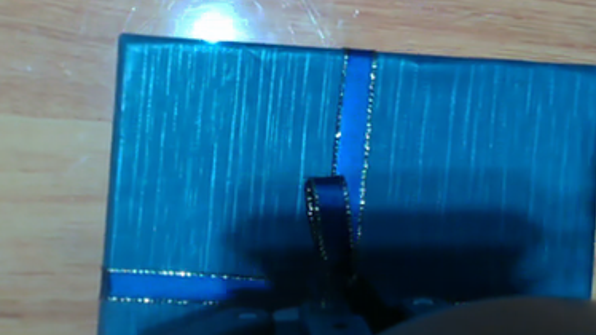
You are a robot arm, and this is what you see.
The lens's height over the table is 12.0 in.
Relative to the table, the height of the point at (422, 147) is 3.0 in.
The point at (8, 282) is 0.0 in above the table.
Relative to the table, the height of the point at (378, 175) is 3.0 in.
